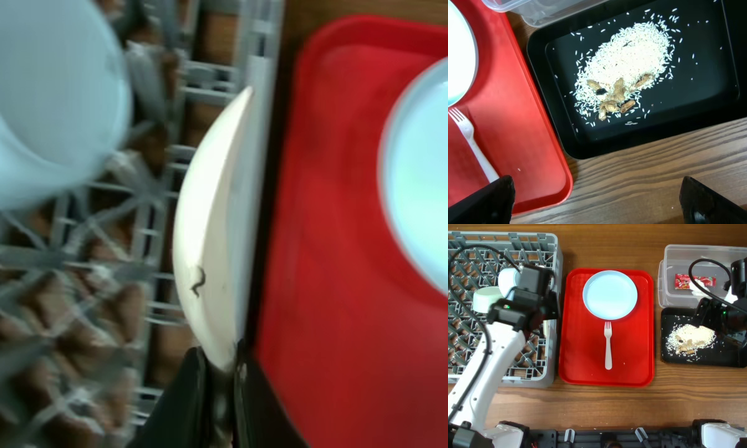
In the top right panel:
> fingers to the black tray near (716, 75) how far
0.262 m
